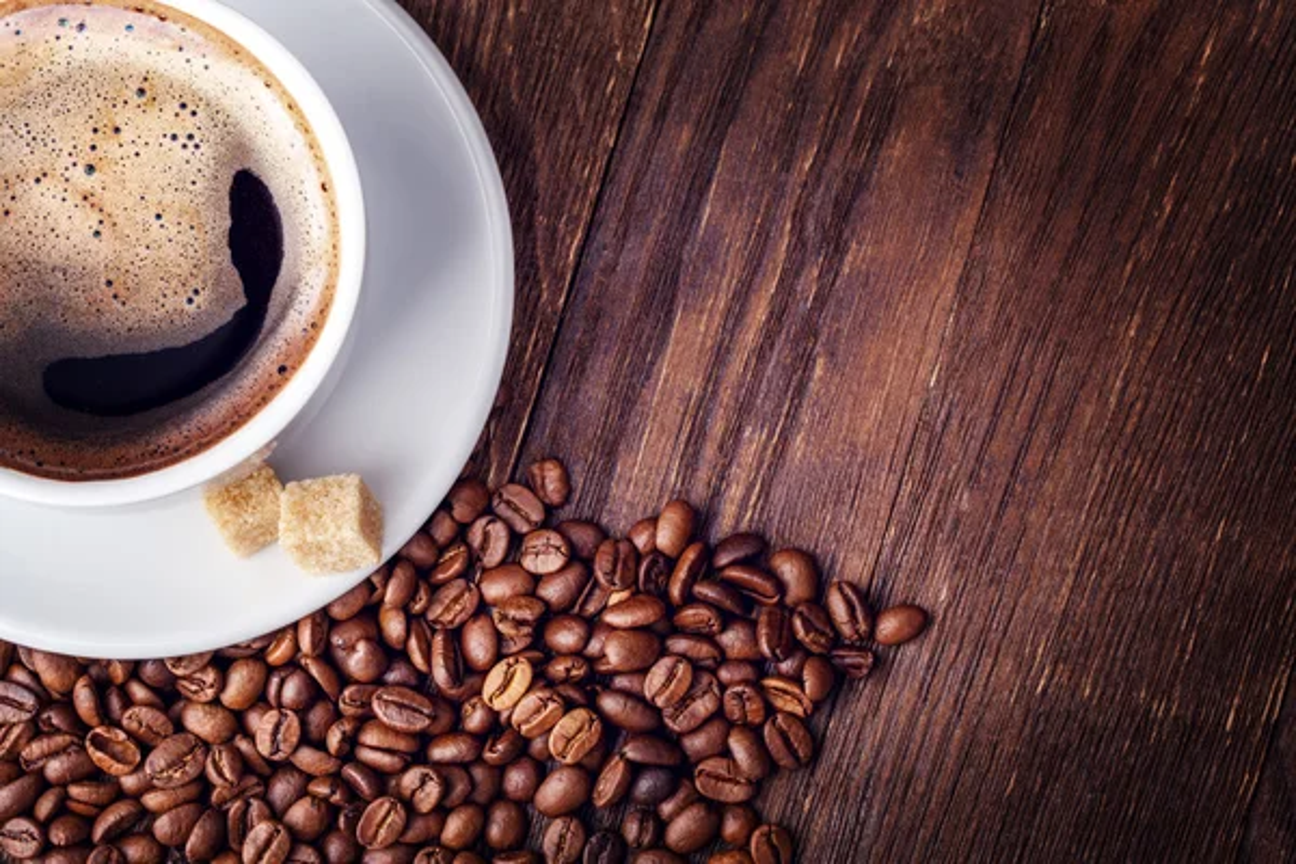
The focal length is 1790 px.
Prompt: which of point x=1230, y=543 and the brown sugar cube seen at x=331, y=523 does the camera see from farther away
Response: Point x=1230, y=543.

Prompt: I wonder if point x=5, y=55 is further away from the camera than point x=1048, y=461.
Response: No.

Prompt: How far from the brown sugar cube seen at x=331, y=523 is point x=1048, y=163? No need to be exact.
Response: 156 mm.

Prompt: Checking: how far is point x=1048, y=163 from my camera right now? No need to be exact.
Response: 350 mm.

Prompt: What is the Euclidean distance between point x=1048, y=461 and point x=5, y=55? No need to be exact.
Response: 205 mm.

